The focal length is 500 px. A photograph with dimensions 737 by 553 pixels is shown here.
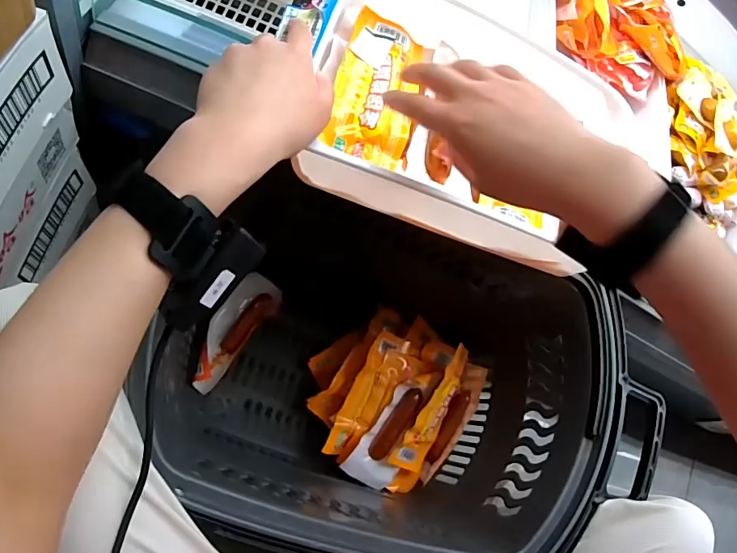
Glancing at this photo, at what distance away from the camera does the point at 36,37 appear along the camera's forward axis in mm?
309

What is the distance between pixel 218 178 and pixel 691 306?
237 millimetres

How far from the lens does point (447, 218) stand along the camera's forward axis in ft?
1.277

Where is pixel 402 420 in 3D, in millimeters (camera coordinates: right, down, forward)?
(46, 197, 665)

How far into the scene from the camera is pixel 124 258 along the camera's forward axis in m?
0.203

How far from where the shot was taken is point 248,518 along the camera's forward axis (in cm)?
35.6

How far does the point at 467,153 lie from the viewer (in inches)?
10.66

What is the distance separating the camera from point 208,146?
0.763ft

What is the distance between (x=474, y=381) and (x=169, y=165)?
571mm

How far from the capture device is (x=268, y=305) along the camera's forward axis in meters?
0.717

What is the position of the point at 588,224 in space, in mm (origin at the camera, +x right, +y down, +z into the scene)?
(112, -27, 238)

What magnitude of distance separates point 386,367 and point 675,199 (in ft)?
1.684

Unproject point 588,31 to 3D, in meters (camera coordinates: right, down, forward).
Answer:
(0.289, -0.328, 0.558)

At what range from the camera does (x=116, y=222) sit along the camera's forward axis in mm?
207

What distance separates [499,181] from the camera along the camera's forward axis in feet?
0.874

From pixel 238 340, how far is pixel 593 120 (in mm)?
545

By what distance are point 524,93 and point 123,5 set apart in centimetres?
43.9
